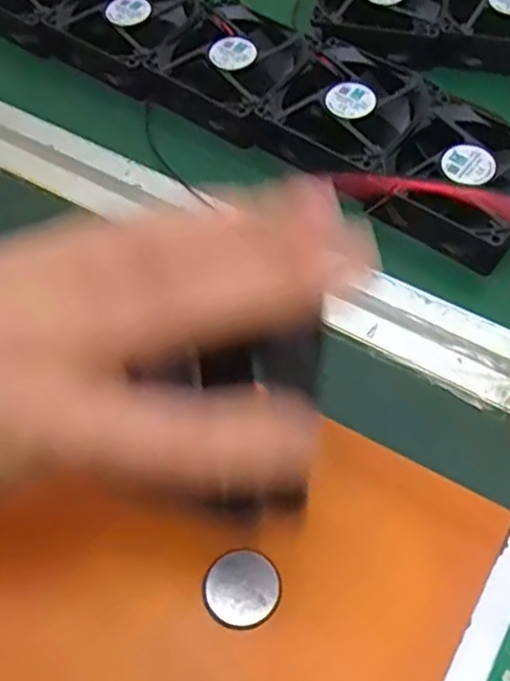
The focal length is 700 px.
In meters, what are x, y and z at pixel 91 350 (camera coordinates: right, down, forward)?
(-0.043, 0.003, 0.186)

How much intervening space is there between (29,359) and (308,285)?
77 millimetres

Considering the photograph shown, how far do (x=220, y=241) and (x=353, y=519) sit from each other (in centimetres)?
14.6

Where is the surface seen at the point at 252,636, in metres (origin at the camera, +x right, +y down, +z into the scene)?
(-0.001, 0.115, 0.270)

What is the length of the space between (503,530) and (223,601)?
0.115 metres

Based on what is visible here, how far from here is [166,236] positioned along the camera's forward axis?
0.182 meters

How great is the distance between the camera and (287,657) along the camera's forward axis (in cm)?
26.6

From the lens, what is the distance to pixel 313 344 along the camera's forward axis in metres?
0.206

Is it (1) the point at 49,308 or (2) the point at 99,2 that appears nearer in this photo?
(1) the point at 49,308

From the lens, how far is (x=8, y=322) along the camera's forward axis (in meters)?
0.194

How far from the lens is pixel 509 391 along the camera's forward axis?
0.328m

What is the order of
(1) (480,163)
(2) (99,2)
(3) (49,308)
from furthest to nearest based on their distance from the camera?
(2) (99,2) → (1) (480,163) → (3) (49,308)

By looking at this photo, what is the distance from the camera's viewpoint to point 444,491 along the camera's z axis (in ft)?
0.924

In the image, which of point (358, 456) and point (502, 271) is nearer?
point (358, 456)

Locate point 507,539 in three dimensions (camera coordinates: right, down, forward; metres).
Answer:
(0.101, 0.080, 0.277)

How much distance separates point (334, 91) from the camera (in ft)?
1.327

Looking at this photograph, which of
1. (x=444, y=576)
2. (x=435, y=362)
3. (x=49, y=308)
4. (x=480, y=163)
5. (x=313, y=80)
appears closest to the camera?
(x=49, y=308)

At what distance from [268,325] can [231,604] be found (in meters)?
0.133

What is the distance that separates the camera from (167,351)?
0.180 m

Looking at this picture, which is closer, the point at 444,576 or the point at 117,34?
the point at 444,576

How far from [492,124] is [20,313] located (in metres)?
0.304

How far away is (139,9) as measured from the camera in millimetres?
455
